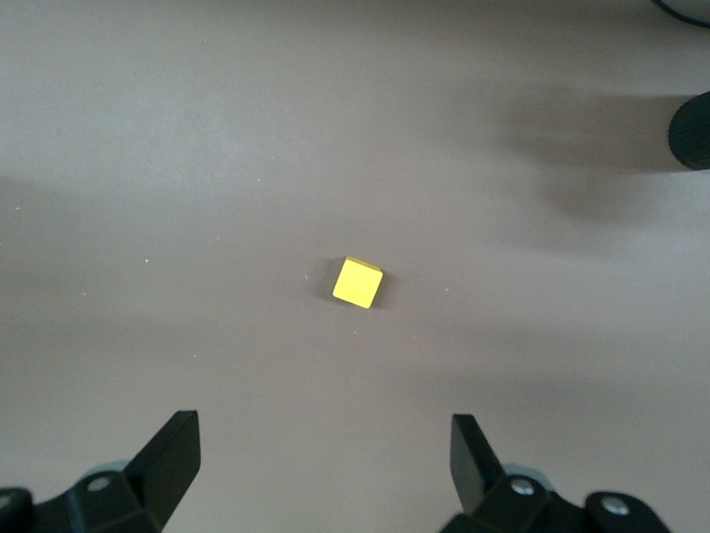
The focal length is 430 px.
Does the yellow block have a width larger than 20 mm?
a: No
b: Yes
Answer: b: Yes
